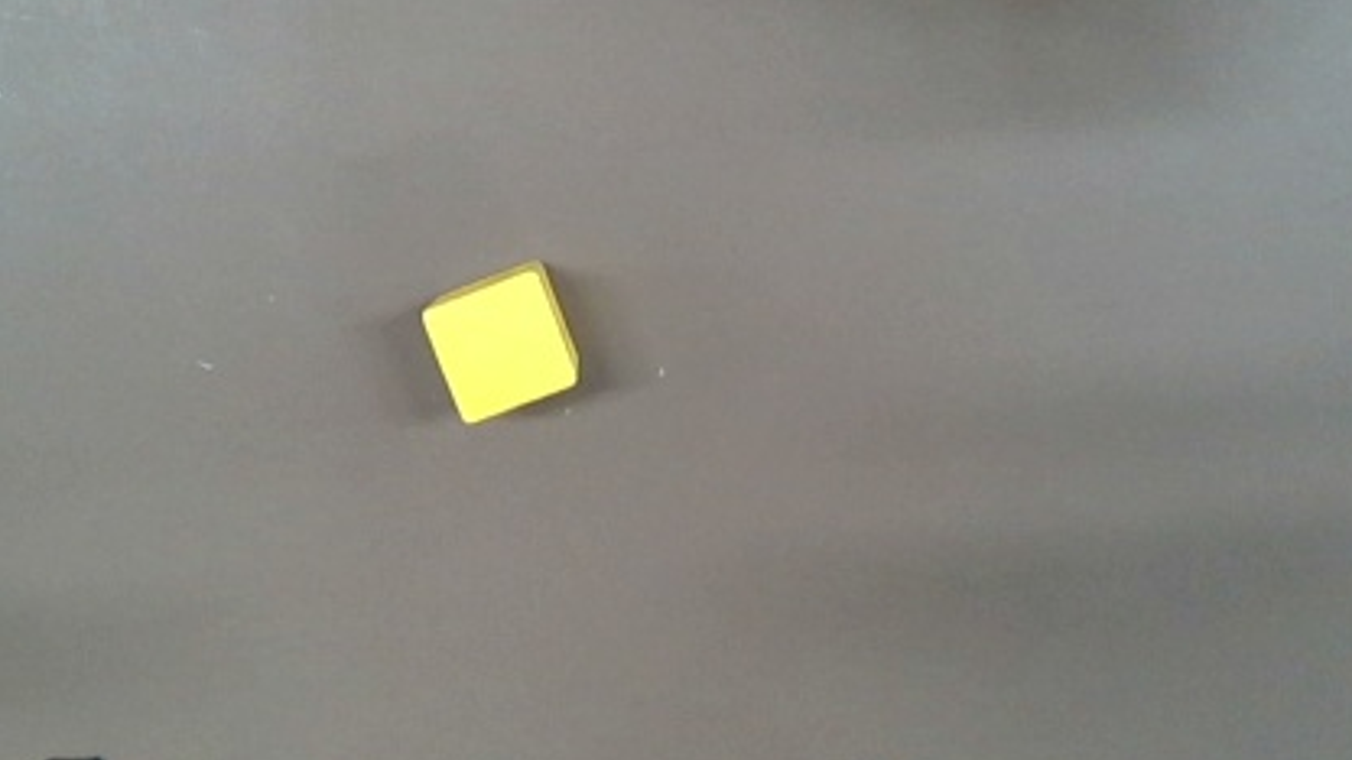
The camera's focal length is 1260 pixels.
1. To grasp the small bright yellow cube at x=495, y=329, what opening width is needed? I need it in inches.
Maybe 2.1 in.
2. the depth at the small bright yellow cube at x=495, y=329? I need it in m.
I'd estimate 0.493 m.
